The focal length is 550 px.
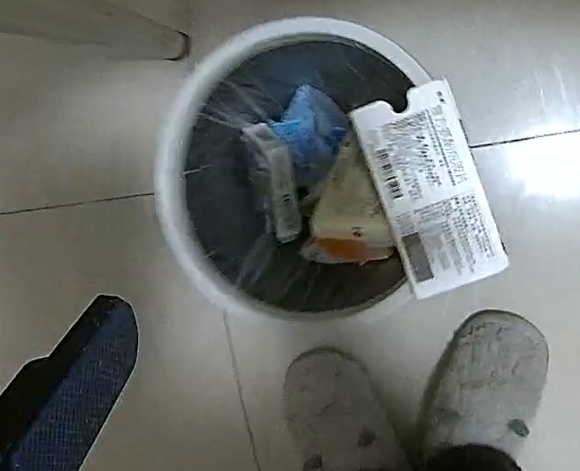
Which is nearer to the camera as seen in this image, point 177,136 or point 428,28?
point 177,136

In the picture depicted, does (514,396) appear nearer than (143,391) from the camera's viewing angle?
Yes

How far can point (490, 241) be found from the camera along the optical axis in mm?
359

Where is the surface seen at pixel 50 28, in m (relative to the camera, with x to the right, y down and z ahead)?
(-0.232, -0.183, 0.455)

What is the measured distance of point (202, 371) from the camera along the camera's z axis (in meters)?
0.756

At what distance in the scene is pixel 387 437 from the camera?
0.617 metres

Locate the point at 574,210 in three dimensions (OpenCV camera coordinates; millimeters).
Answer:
(332, -21, 585)

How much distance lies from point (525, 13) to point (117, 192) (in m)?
0.596

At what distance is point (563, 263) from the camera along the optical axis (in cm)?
59.7

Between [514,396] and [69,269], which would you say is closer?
[514,396]

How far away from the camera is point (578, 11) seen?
547mm

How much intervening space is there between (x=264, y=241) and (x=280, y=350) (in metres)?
0.243

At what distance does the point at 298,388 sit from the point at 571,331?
343mm

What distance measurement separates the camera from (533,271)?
609 mm

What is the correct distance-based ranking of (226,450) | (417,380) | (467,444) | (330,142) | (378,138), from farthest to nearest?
(226,450), (417,380), (467,444), (330,142), (378,138)

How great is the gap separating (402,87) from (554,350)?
1.336ft

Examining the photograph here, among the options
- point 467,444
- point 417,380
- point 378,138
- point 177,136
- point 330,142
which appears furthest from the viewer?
point 417,380

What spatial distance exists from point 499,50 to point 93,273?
0.643m

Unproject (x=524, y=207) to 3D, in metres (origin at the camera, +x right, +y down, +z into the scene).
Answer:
(0.273, -0.028, 0.602)

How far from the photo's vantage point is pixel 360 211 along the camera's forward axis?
0.400m

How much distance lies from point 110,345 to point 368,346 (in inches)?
23.24

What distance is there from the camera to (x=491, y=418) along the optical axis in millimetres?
564

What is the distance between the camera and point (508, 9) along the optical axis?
573 millimetres
